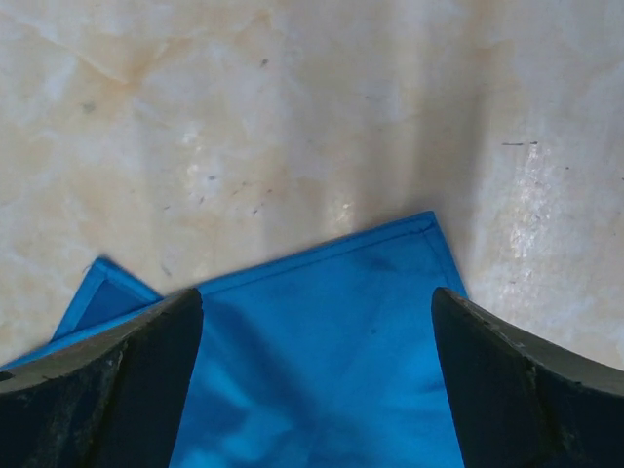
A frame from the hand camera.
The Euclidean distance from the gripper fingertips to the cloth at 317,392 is 88 mm.
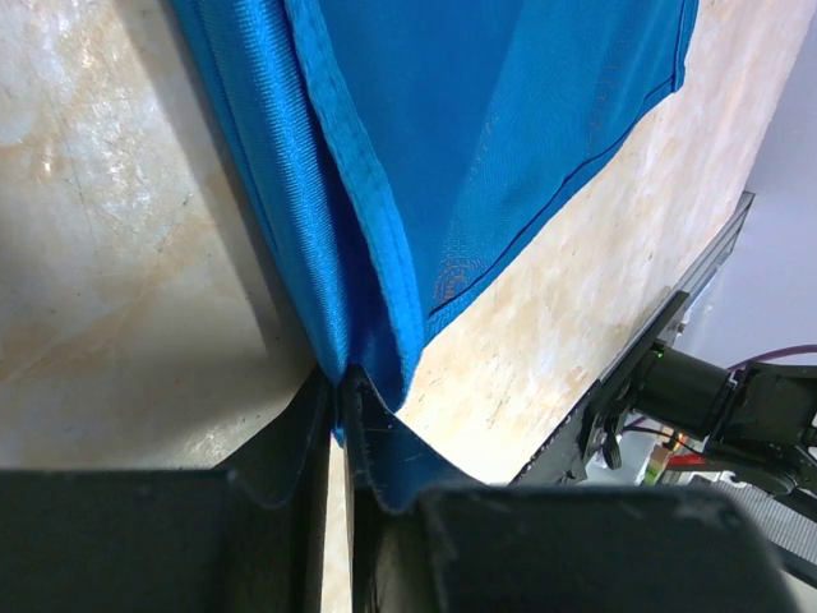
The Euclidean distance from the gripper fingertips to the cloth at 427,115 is 71 mm.
